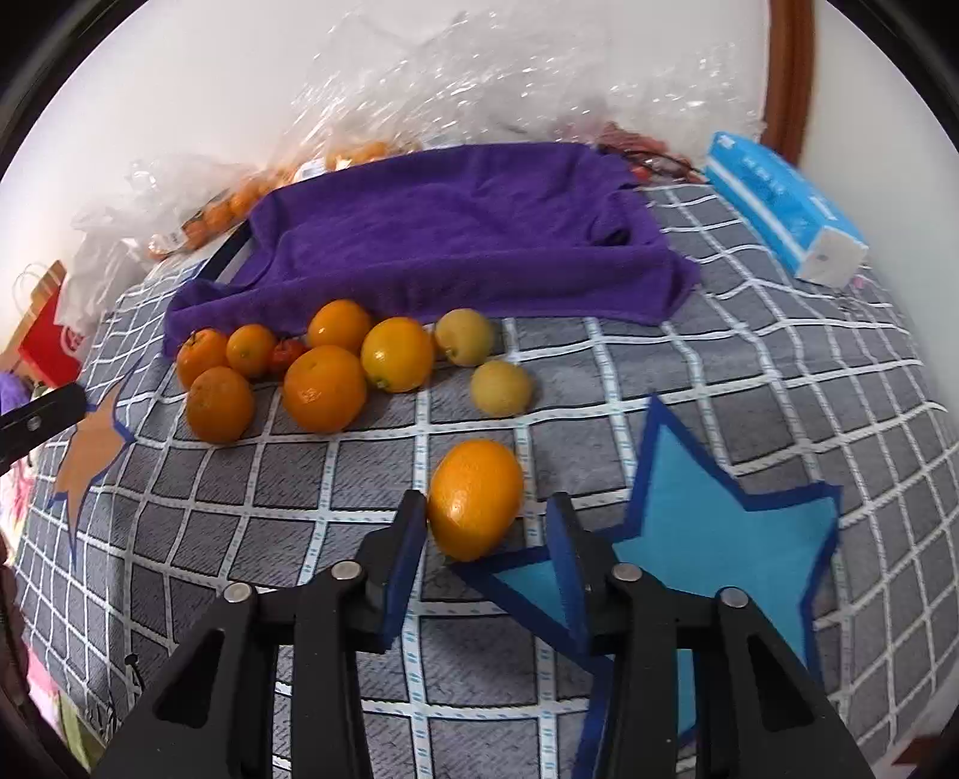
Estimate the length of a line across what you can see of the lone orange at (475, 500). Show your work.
True size ≈ 4.0 cm
Opposite edges: (475, 438), (475, 559)
Apparent size = 559 - 438 = 121 px
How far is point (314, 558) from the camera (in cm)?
12.2
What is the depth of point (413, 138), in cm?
29.7
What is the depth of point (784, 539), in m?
0.104
